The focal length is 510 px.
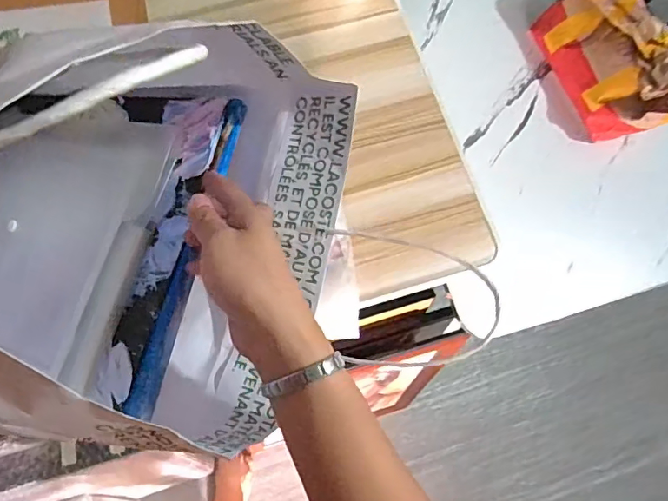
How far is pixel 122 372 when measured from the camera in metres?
0.365

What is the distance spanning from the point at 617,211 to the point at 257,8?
0.622 meters

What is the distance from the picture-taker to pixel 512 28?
910 millimetres

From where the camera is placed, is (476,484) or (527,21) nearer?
(527,21)

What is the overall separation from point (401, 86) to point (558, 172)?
11.80 inches

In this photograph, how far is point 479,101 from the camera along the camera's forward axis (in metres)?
0.872

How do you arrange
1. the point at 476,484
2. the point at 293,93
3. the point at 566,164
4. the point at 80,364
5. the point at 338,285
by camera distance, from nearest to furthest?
the point at 80,364
the point at 293,93
the point at 338,285
the point at 566,164
the point at 476,484

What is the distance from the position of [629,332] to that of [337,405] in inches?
53.61

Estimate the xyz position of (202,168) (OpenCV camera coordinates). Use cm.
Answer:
(-10.9, -6.7, 40.8)

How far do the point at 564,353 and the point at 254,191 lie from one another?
130.0 cm

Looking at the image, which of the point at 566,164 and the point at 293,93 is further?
the point at 566,164

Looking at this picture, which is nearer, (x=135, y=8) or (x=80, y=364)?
(x=80, y=364)

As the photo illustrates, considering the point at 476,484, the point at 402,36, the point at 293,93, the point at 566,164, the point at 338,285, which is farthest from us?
the point at 476,484

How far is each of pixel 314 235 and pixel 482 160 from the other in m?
0.521

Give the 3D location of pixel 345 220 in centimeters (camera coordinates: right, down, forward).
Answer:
(1.1, -3.8, 67.8)

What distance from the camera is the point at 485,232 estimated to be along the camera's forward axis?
2.288 feet

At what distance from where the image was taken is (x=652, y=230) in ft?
2.815

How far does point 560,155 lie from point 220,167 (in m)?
0.638

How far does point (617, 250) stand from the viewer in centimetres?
85.3

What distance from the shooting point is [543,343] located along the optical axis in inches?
58.15

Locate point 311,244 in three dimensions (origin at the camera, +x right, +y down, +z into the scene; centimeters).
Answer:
(-2.0, -0.4, 39.4)

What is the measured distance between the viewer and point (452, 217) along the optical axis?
0.703 m

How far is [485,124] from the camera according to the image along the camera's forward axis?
86.1 centimetres
